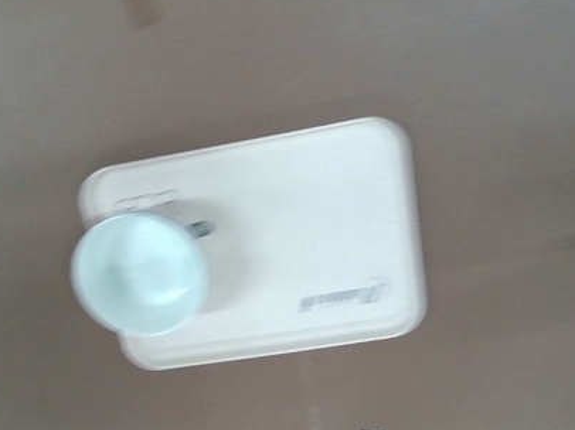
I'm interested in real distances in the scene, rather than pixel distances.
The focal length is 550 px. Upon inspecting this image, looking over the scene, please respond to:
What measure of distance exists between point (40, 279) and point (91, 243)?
3.97 inches

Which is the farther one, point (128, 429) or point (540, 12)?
point (128, 429)

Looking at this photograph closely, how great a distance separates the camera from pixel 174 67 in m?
0.49

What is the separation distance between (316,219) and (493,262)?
17.5cm

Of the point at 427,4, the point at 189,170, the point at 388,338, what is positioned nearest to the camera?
the point at 427,4

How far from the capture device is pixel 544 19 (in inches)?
19.10

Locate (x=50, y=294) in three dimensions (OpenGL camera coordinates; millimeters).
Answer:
(-250, -84, -553)

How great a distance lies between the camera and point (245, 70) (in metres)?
0.49

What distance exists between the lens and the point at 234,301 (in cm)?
55.4

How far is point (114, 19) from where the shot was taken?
0.48 m

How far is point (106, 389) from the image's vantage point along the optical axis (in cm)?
58.5

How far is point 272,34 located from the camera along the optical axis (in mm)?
486

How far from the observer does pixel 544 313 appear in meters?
0.56

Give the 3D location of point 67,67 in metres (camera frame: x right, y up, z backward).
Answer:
(-0.202, 0.136, -0.491)

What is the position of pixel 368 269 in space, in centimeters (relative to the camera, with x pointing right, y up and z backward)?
(7.8, -5.3, -54.4)

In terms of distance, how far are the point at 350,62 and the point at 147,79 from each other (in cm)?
18.2

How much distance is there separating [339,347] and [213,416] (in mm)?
162

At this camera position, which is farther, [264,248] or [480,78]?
[264,248]

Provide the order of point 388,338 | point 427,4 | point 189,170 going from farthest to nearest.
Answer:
point 388,338, point 189,170, point 427,4

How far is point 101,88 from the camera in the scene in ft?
1.63

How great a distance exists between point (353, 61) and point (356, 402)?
34.8 centimetres

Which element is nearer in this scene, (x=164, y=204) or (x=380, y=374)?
(x=164, y=204)

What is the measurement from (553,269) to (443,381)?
0.507 ft
